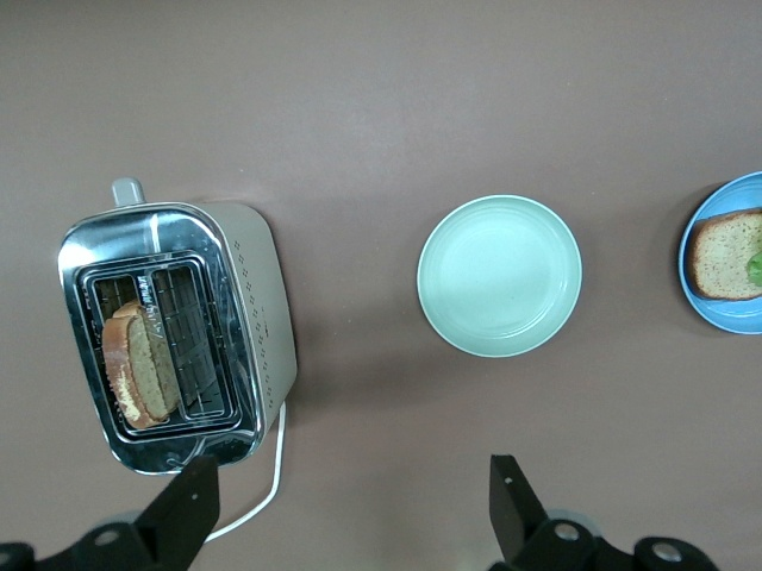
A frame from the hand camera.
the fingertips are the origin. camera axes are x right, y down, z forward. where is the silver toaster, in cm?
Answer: (-11.6, -5.5, 29.0)
